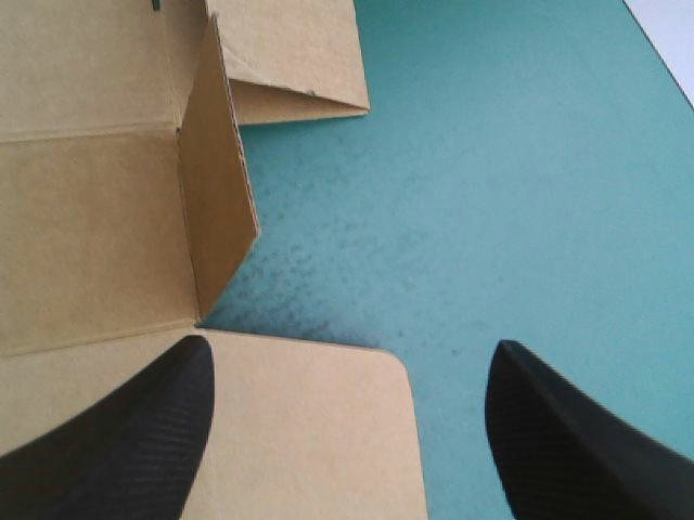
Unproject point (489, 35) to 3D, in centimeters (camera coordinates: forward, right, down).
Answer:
(32.5, 8.7, -12.0)

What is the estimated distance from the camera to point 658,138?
0.346 metres

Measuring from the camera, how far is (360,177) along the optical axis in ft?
0.957

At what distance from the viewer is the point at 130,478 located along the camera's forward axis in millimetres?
79

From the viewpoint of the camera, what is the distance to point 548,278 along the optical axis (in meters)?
0.313

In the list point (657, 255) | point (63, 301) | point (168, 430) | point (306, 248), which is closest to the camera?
point (168, 430)

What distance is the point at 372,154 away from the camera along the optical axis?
0.295 metres

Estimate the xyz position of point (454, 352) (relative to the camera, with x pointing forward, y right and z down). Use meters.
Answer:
(0.292, 0.059, 0.064)

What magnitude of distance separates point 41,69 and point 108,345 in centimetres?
13.4

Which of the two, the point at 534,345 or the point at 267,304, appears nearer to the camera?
the point at 267,304

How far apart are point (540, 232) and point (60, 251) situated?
0.834 ft

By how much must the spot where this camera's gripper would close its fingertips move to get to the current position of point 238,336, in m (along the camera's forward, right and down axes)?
(0.140, -0.054, 0.018)

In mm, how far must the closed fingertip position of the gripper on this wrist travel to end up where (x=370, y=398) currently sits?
162

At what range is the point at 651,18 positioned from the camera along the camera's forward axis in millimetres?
360

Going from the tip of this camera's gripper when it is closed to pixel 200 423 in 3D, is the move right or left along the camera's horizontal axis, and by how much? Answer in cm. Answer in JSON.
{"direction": "left", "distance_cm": 3.2}

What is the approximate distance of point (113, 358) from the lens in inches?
9.71

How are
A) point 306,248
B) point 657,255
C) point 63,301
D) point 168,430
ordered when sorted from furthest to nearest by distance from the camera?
point 657,255
point 306,248
point 63,301
point 168,430

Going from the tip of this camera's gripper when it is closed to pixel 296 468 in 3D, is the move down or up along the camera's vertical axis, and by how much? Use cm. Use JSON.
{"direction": "down", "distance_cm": 8.2}

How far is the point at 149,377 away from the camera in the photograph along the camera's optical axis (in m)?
0.097

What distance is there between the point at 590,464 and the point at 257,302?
0.682 ft

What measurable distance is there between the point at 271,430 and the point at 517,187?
192 millimetres

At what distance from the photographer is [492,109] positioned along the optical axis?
12.55 inches

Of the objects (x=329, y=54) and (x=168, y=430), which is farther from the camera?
(x=329, y=54)

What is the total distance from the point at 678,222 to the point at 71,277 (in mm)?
349

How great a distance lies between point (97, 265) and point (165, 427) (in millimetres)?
179

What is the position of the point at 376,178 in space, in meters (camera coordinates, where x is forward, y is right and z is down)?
(0.294, 0.017, -0.031)

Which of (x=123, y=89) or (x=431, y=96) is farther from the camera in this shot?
(x=431, y=96)
